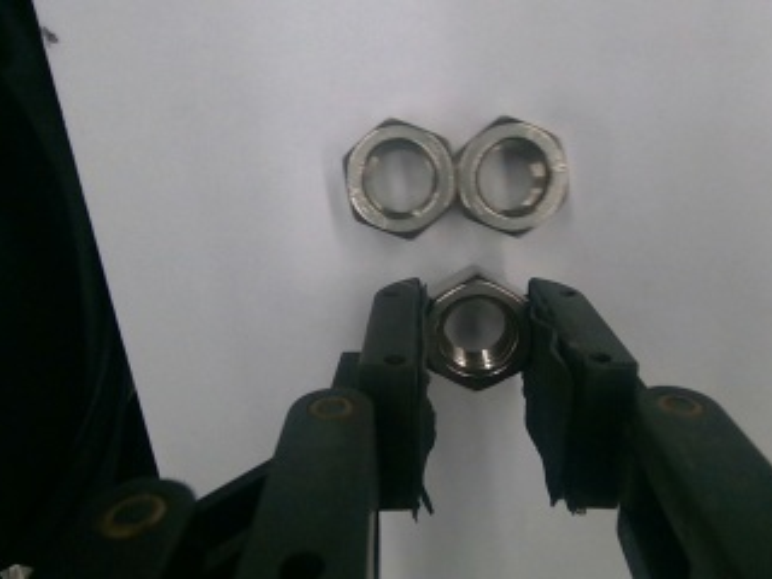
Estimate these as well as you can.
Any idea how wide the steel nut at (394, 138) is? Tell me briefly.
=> Somewhere near 2.3 cm.
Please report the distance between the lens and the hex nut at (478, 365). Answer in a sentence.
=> It's about 9.7 cm away.
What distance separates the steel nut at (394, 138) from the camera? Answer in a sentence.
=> Its depth is about 10.2 cm.
